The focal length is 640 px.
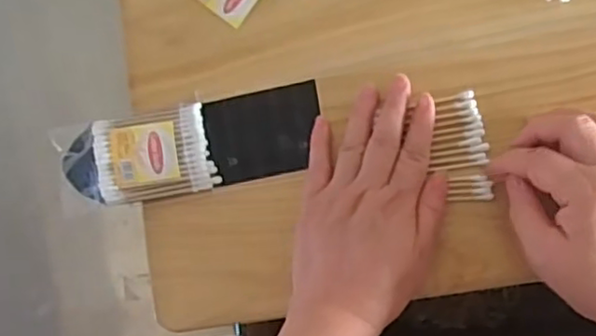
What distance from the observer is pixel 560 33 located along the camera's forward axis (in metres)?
0.429

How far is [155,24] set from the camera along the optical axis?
0.488m

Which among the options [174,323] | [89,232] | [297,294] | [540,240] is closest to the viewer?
[540,240]

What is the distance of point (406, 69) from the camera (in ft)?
1.466

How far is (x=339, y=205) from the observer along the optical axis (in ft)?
1.364

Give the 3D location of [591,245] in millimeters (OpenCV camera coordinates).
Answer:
(167, 44, 345)

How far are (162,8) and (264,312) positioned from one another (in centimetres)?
22.7

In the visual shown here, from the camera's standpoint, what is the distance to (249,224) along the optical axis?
0.455 metres

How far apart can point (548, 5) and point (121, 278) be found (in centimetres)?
37.7

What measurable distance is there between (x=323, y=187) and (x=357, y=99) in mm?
65

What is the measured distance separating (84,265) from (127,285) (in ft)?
0.115

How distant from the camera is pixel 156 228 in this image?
468 millimetres

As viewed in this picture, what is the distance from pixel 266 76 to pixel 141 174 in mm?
109

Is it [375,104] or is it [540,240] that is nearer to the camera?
[540,240]

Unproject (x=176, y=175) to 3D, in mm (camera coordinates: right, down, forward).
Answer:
(-81, 7, 457)

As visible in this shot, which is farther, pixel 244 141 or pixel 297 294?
pixel 244 141

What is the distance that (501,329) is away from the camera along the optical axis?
761mm

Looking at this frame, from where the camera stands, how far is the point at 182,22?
19.10 inches

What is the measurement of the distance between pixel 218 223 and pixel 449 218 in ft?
0.524

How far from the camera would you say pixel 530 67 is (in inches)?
16.96

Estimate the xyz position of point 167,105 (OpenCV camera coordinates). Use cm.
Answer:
(-8.8, -4.2, 47.1)

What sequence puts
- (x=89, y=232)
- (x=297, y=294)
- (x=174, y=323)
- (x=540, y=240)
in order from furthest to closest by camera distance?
(x=89, y=232) → (x=174, y=323) → (x=297, y=294) → (x=540, y=240)

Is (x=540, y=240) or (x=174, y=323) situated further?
(x=174, y=323)
